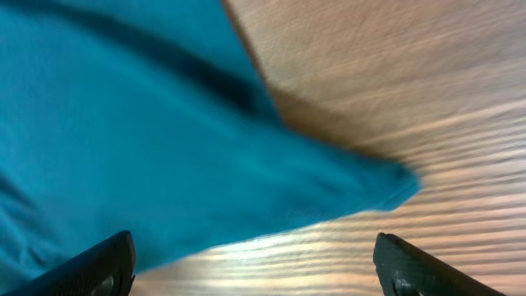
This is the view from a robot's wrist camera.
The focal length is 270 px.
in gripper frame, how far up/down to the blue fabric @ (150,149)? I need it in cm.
down by 2.4 centimeters
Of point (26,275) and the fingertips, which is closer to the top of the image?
the fingertips
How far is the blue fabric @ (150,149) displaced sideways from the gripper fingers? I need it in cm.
left by 9.4 centimeters
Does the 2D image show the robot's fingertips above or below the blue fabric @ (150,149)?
below
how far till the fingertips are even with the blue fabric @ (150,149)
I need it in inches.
5.2 inches
